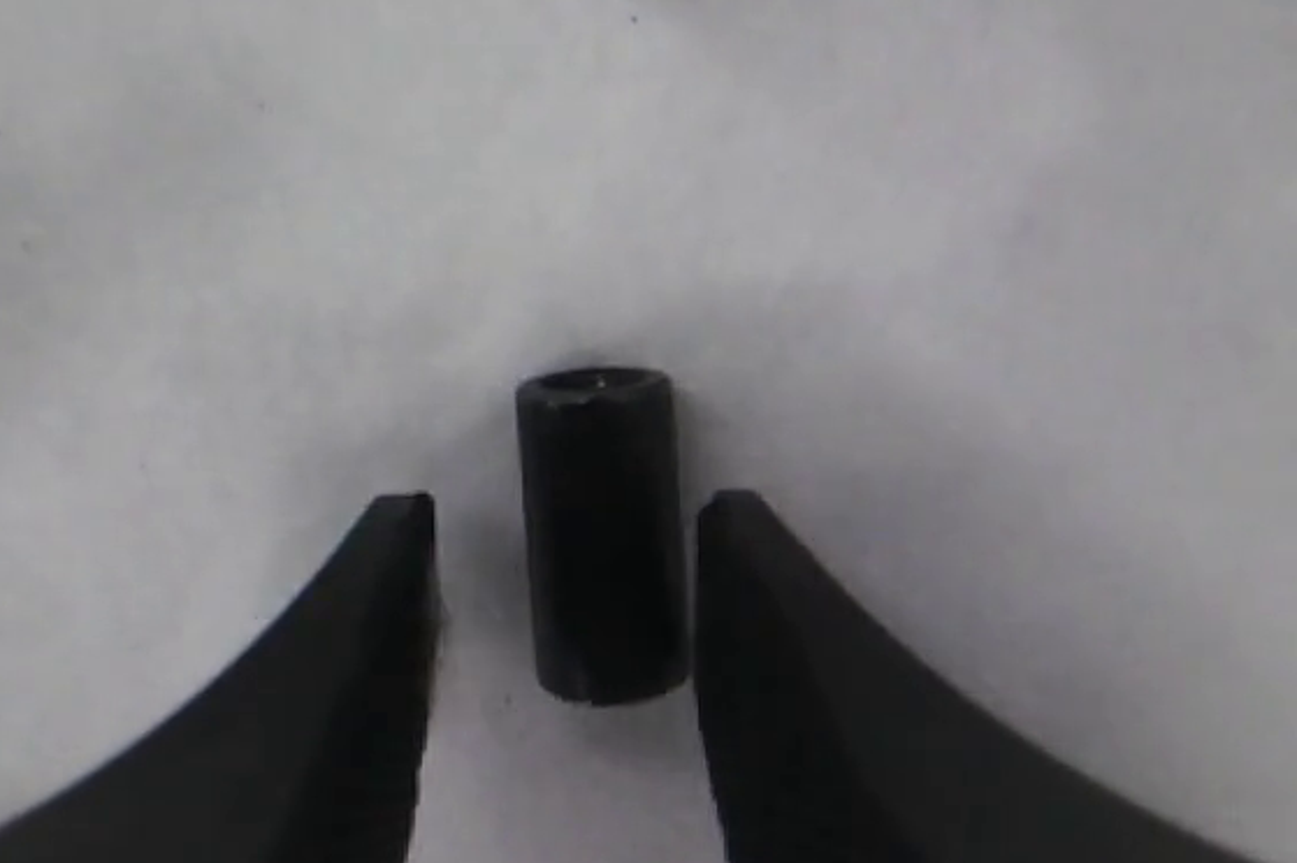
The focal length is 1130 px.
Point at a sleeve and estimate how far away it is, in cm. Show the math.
Position in the image: (602, 534)
Opposite edges: (592, 366), (617, 704)
Apparent size = sqrt((617 - 592)**2 + (704 - 366)**2) = 339 px
Real size ~ 3.7 cm
Distance from the camera = focal length * real size / apparent size = 1130 * 3.7 / 339 = 12.3 cm
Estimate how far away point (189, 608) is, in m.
0.142
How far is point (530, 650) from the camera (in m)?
0.143
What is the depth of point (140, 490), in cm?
14.0
